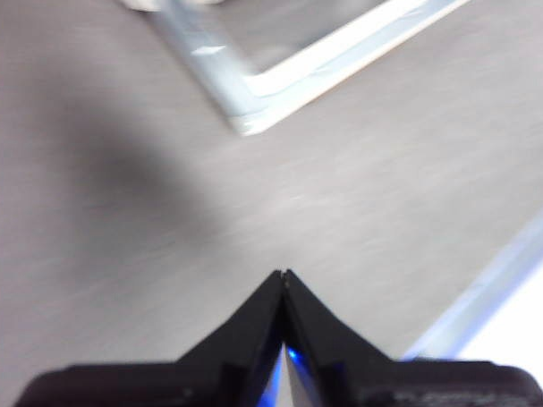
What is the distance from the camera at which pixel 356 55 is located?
1.227 feet

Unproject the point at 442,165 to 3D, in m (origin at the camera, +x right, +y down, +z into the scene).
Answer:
(0.171, -0.038, 0.404)

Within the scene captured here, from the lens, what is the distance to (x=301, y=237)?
35.8 cm

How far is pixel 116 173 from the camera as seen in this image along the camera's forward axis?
350 mm

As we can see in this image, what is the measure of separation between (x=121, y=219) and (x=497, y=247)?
34.5 cm

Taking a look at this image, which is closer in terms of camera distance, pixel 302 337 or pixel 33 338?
pixel 302 337

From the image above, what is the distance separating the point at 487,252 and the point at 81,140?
1.253ft

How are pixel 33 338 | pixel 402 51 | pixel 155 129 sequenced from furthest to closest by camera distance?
1. pixel 402 51
2. pixel 155 129
3. pixel 33 338

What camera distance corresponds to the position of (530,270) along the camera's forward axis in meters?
0.384

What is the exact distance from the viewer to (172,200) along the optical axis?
35.0 centimetres

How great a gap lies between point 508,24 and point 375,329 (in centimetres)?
39.8

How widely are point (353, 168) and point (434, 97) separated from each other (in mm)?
129

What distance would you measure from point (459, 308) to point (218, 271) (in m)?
0.217

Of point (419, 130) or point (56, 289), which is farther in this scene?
point (419, 130)

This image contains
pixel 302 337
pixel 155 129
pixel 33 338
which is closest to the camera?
pixel 302 337

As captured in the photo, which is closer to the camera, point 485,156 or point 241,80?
point 241,80

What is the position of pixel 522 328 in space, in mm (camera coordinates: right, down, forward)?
(228, 114, 366)

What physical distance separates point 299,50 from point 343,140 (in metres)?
0.109

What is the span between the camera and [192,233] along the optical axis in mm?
344

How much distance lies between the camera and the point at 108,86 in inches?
14.73

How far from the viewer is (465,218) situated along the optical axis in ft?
1.282

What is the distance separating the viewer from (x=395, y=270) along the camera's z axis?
36.3 centimetres

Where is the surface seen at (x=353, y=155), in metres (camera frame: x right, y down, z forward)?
(0.080, -0.047, 0.393)
